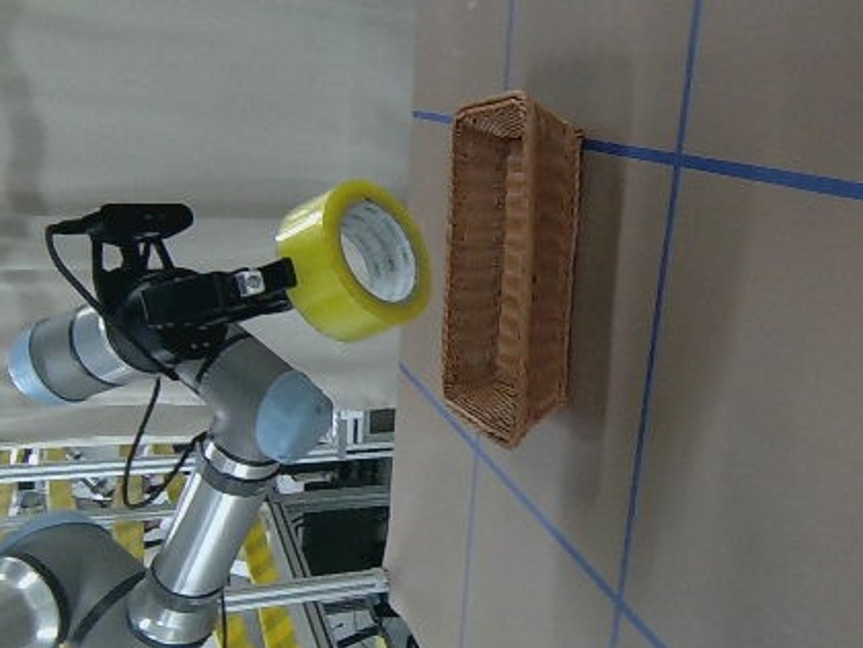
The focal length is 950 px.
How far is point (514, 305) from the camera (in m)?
1.055
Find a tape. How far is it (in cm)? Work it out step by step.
Position in the image: (356, 245)
Edges: (320, 196), (386, 328)
Span in pixels = √((386 − 320)² + (328 − 196)²) = 148 px
Real span ≈ 10.5 cm
Distance = focal length × real span / span in pixels = 950 × 10.5 / 148 = 67.4 cm
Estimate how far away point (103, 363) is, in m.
0.780
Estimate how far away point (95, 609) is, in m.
0.969
